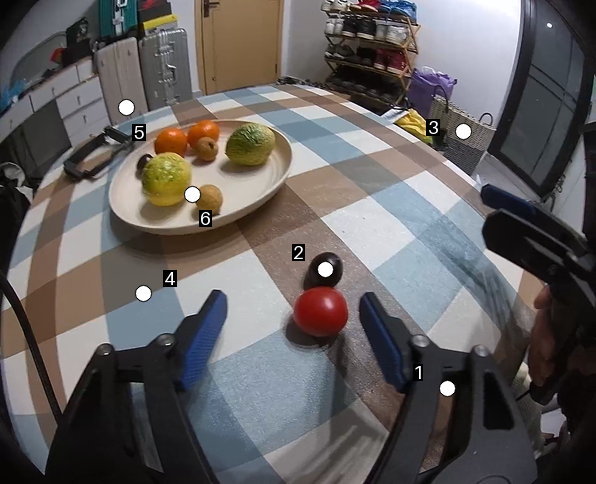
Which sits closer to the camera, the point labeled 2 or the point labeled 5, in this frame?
The point labeled 2
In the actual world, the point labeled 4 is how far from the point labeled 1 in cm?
Roughly 25.8 centimetres
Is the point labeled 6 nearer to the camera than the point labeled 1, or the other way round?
The point labeled 1
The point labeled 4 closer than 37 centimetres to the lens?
Yes
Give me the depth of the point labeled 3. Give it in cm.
Roughly 83.2 centimetres
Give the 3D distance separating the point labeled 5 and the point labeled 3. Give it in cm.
Roughly 222.0 centimetres
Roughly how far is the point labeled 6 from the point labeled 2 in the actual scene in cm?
Roughly 16.6 centimetres
